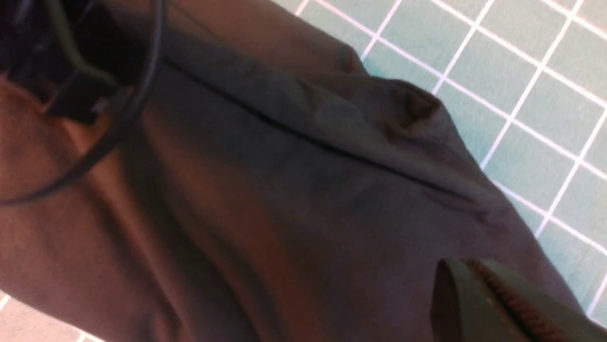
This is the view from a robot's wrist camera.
Give the depth of point <585, 104> relative to the camera. Answer in a sentence.
It's about 260 mm away.
Now find how far point <166, 142> is from point <418, 231>. Tell me briefly.
Roughly 152 mm.
i need the depth for point <262, 246>
Tell me briefly.
Depth: 243 mm.
What distance is point <165, 278> from the camera at? Answer in a sentence.
It's roughly 235 mm from the lens.
farther from camera: point <33, 73> than point <166, 142>? (Y/N)
N
How far is point <262, 246> from point <585, 104>? Answer in a sentence.
I get 210 mm.
